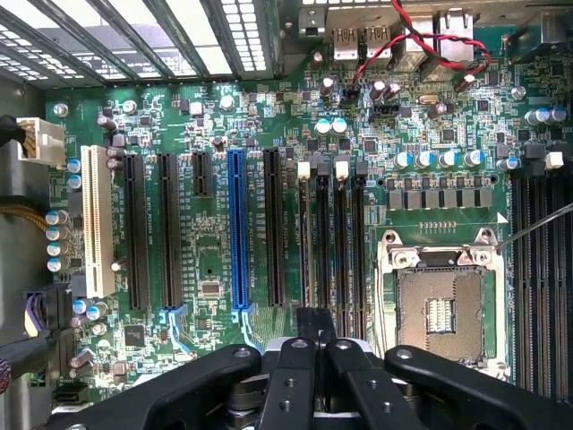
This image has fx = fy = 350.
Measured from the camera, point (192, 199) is 0.21 meters away.
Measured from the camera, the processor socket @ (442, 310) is 0.21 meters away.
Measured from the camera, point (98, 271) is 0.20 meters away.
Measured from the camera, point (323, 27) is 0.18 meters away.
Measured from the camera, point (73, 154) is 0.21 meters away.
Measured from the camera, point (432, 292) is 0.21 meters away.
